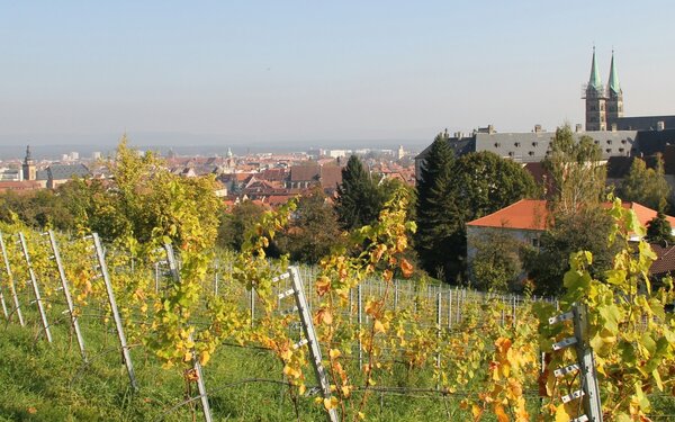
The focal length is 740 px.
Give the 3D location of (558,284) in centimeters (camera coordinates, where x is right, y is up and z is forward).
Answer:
(759, -251, 2544)

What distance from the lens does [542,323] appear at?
3150 mm

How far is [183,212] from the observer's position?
5699 mm

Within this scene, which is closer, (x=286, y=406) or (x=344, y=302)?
(x=344, y=302)

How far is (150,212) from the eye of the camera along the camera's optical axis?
23.4 metres

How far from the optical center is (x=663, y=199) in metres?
40.7

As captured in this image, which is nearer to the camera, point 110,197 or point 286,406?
point 286,406

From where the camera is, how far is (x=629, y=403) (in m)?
3.38

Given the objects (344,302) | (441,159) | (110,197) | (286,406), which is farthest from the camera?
(441,159)

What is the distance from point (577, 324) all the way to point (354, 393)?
4.66m

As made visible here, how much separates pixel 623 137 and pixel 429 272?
49945mm

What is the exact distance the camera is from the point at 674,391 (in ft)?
12.1

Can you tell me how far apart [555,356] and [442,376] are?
155 inches

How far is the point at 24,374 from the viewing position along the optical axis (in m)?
7.11

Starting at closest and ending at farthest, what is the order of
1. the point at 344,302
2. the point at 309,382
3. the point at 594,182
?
the point at 344,302
the point at 309,382
the point at 594,182

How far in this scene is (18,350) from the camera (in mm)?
7941

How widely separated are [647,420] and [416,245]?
3387 centimetres

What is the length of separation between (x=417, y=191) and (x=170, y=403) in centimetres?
3510

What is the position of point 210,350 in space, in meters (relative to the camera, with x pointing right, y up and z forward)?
(-0.90, -0.99, 5.26)

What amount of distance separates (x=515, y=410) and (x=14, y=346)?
6.27 metres

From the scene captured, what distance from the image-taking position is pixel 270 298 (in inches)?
231

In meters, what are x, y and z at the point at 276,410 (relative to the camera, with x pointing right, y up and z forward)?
(-0.53, -1.72, 6.41)

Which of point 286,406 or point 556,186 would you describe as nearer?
point 286,406
